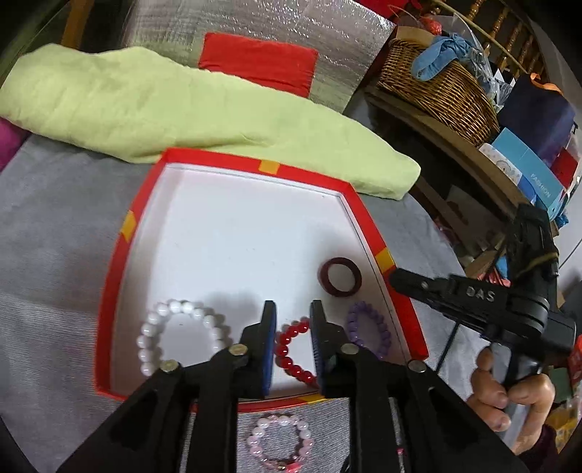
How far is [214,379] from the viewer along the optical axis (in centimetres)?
6.0

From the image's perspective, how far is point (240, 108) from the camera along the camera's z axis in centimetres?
26.7

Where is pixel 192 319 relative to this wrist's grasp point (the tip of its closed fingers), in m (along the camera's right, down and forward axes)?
(-0.068, 0.014, 0.009)

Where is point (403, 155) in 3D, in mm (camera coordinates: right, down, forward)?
(254, -212, 422)

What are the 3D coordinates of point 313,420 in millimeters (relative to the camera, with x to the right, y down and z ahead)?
(17, 123, 126)

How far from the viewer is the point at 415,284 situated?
0.535 ft

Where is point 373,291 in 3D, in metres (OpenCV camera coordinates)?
(0.091, 0.046, 0.229)

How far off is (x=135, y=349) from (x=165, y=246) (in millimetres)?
91

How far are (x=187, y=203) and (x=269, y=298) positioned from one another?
0.420ft

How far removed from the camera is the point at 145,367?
4.03 inches

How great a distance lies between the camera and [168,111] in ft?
0.690

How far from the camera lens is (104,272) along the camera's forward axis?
0.134 metres

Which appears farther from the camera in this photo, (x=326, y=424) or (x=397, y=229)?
(x=397, y=229)

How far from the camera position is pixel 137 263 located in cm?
14.8

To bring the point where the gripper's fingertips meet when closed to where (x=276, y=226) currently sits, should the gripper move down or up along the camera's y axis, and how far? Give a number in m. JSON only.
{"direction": "up", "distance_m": 0.059}

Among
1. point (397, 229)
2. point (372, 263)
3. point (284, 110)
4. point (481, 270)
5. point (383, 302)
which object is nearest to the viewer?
point (383, 302)

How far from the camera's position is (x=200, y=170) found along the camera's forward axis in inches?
9.87

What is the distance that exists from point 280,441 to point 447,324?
11.20 inches

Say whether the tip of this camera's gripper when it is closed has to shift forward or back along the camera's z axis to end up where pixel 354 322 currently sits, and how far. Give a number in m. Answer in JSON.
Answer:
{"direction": "forward", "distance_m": 0.058}

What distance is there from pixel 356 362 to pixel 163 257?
161 millimetres

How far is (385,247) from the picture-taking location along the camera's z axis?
0.805 ft

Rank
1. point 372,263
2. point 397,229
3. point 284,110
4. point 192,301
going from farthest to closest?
point 397,229, point 284,110, point 372,263, point 192,301

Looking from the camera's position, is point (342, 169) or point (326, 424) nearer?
point (326, 424)

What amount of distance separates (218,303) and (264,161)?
0.624 feet

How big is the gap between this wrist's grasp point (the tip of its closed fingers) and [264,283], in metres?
0.059

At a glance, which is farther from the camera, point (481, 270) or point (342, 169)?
point (481, 270)

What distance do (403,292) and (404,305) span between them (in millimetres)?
38
